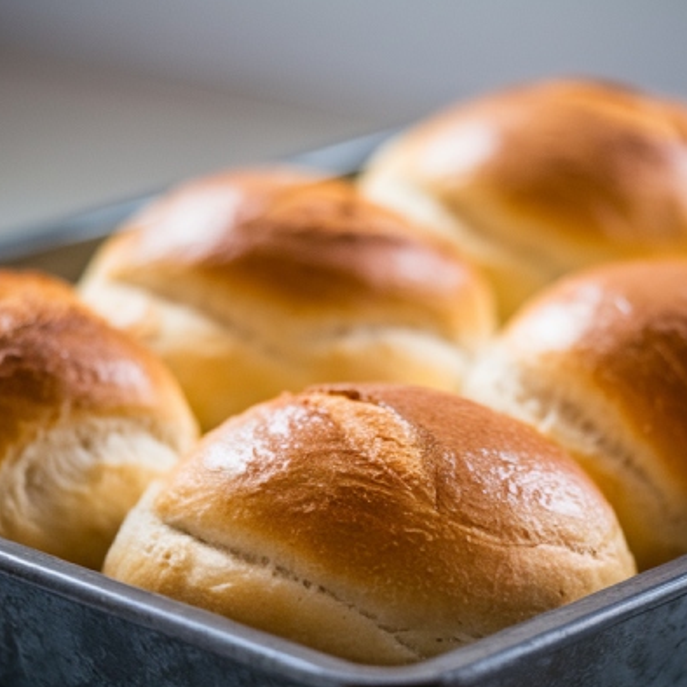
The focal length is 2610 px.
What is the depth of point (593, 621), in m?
0.45
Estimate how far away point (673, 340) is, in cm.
54.2
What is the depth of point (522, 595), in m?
0.47
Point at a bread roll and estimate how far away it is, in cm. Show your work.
Location: (372, 522)
Edge pixels: (126, 522), (618, 527)
Span in pixels = √((618 − 126)² + (527 − 522)²) = 492 px
True span ≈ 9.0 cm
Depth = focal length × true span ÷ span in pixels = 2610 × 9.0 ÷ 492 = 47.7 cm
